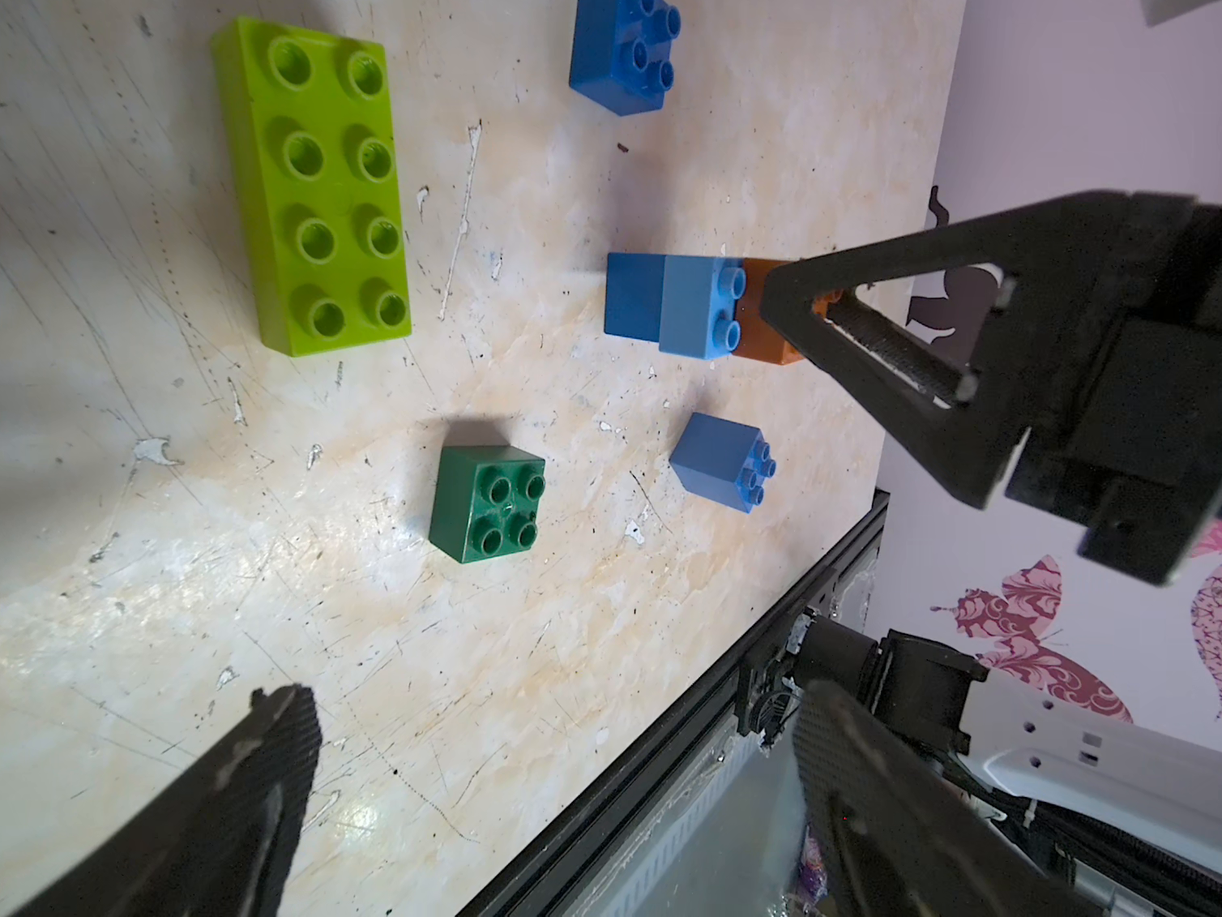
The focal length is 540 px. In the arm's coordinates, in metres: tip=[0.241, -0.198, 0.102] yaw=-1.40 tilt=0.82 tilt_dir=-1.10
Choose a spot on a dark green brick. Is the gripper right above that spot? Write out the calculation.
Dark green brick: pixel (489, 506)
Spot straight below the gripper: (323, 540)
Error right in the picture ≈ 0.047 m
Error up in the picture ≈ 0.001 m
Picture right, in the arm's axes = (cos(yaw), sin(yaw)) = (cos(-1.40), sin(-1.40)) = (0.170, -0.985)
Picture up, in the arm's axes = (-sin(yaw), cos(yaw)) = (0.985, 0.170)
Move = error right × picture right + error up × picture up = 0.047 × (0.170, -0.985) + 0.001 × (0.985, 0.170) = (0.009, -0.046) m
Target = tip + move = (0.241, -0.198) + (0.009, -0.046) = (0.250, -0.244) m
Length of the move = √(0.009² + (-0.046)²) = 0.047 m
Lined up (within 0.02 m)? 0.047 ≥ 0.02, so no
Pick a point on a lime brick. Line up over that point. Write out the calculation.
Lime brick: pixel (317, 188)
Spot straight below the gripper: (323, 540)
Error right in the picture ≈ -0.002 m
Error up in the picture ≈ 0.088 m
Picture right, in the arm's axes = (cos(yaw), sin(yaw)) = (cos(-1.40), sin(-1.40)) = (0.170, -0.985)
Picture up, in the arm's axes = (-sin(yaw), cos(yaw)) = (0.985, 0.170)
Move = error right × picture right + error up × picture up = -0.002 × (0.170, -0.985) + 0.088 × (0.985, 0.170) = (0.086, 0.017) m
Target = tip + move = (0.241, -0.198) + (0.086, 0.017) = (0.327, -0.181) m
Length of the move = √(0.086² + 0.017²) = 0.088 m
Lined up before the move (within 0.02 m)? 0.088 ≥ 0.02, so no
